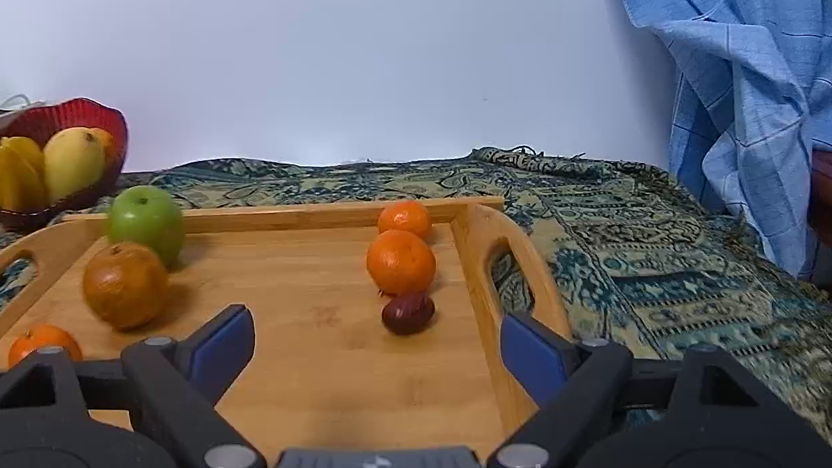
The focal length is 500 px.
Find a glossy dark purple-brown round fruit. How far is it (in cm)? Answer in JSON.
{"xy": [409, 312], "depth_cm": 25.4}
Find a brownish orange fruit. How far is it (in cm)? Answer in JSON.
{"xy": [124, 279], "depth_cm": 25.4}
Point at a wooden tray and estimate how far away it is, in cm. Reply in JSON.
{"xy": [326, 379], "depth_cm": 23.0}
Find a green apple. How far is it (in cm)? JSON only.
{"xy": [143, 215], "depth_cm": 31.5}
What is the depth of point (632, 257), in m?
0.336
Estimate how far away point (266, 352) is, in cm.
25.0
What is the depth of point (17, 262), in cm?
35.5
